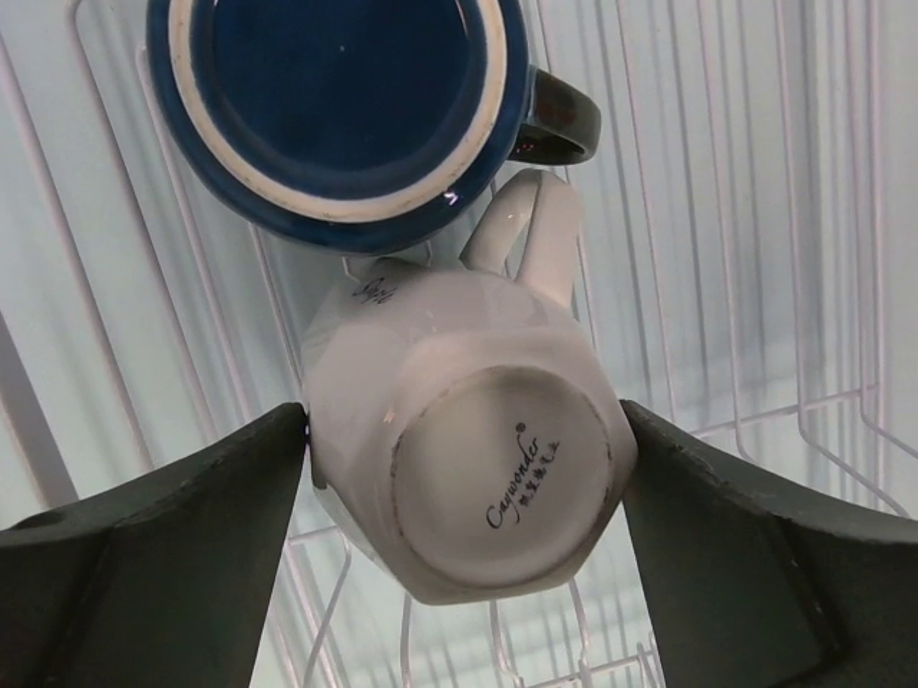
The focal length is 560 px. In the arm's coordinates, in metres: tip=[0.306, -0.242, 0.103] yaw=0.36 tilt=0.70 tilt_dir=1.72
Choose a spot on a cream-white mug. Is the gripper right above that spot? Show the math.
Cream-white mug: pixel (466, 466)
Spot straight below the gripper: (457, 414)
Error right in the picture ≈ -0.005 m
Error up in the picture ≈ 0.004 m
Picture right, in the arm's axes = (cos(yaw), sin(yaw)) = (cos(0.36), sin(0.36)) = (0.936, 0.352)
Picture up, in the arm's axes = (-sin(yaw), cos(yaw)) = (-0.352, 0.936)
Move = error right * picture right + error up * picture up = -0.005 * (0.936, 0.352) + 0.004 * (-0.352, 0.936) = (-0.006, 0.002) m
New position = tip + move = (0.306, -0.242) + (-0.006, 0.002) = (0.300, -0.240) m
Length of the move = sqrt((-0.006)^2 + 0.002^2) = 0.006 m
Lined up (within 0.02 m)? 0.006 < 0.02, so yes
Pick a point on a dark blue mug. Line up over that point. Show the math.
Dark blue mug: pixel (344, 115)
Spot straight below the gripper: (457, 414)
Error right in the picture ≈ -0.026 m
Error up in the picture ≈ 0.073 m
Picture right, in the arm's axes = (cos(yaw), sin(yaw)) = (cos(0.36), sin(0.36)) = (0.936, 0.352)
Picture up, in the arm's axes = (-sin(yaw), cos(yaw)) = (-0.352, 0.936)
Move = error right * picture right + error up * picture up = -0.026 * (0.936, 0.352) + 0.073 * (-0.352, 0.936) = (-0.050, 0.059) m
New position = tip + move = (0.306, -0.242) + (-0.050, 0.059) = (0.256, -0.183) m
Length of the move = sqrt((-0.050)^2 + 0.059^2) = 0.077 m
Already lined up (within 0.02 m)? 0.077 >= 0.02, so no
